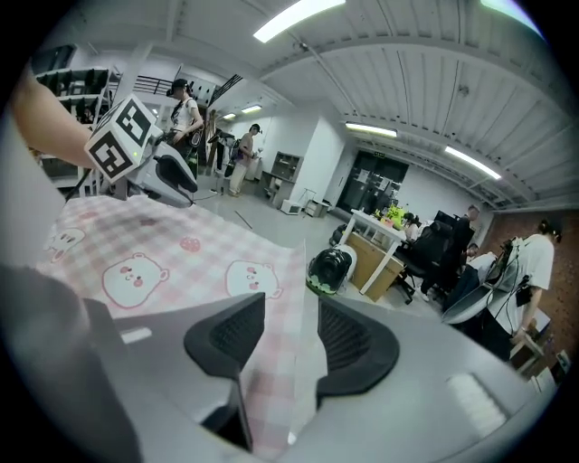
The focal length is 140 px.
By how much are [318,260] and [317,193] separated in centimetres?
314.6

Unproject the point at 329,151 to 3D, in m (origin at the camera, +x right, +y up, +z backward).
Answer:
(1.012, 2.057, -3.363)

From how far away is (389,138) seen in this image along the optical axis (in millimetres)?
2824

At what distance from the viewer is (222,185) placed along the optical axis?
2966 mm

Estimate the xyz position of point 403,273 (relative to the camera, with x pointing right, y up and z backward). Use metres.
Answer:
(1.608, -0.668, -1.597)

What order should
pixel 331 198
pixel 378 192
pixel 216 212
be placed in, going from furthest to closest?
pixel 331 198, pixel 378 192, pixel 216 212

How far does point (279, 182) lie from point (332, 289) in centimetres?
252.0

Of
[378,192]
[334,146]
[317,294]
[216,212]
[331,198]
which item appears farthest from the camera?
[331,198]

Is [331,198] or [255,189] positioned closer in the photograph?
[255,189]

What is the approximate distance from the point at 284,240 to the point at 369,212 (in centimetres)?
127.1

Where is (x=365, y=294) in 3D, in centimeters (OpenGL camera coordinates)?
(82.2, -76.0, -135.3)

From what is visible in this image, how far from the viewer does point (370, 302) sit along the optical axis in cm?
125.9

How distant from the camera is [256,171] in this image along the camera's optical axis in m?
3.996

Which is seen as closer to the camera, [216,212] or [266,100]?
[216,212]

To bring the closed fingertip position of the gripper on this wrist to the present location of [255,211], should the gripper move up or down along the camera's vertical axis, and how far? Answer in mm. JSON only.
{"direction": "up", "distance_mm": 366}

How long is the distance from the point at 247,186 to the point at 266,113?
2.610 m

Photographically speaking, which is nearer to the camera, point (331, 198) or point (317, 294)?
point (317, 294)

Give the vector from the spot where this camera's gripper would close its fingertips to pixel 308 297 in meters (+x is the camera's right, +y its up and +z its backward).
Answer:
(0.146, -0.566, -1.025)

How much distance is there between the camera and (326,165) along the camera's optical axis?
3560 mm

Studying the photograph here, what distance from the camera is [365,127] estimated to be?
233.5 cm

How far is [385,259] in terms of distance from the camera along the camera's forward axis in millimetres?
1175

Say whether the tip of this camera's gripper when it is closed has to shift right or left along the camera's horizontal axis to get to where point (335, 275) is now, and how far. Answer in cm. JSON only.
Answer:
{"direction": "right", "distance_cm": 36.1}

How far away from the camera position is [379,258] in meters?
1.266

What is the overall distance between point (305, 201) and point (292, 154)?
126.5 cm

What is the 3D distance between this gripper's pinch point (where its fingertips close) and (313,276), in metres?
1.129

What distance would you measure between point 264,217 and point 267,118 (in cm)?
351.4

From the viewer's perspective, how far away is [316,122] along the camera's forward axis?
8.653 ft
